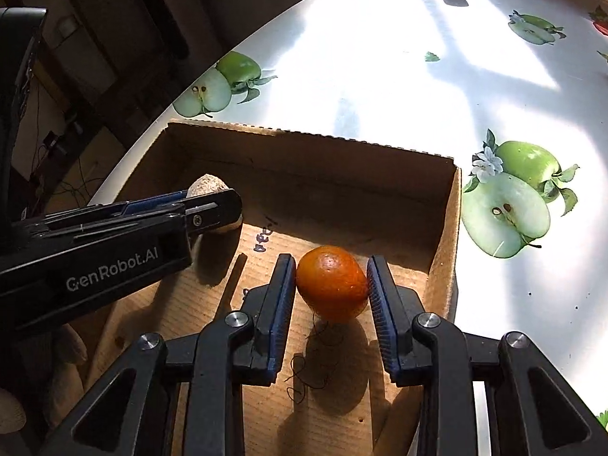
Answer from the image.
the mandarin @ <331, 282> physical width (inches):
1
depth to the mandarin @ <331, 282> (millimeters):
104
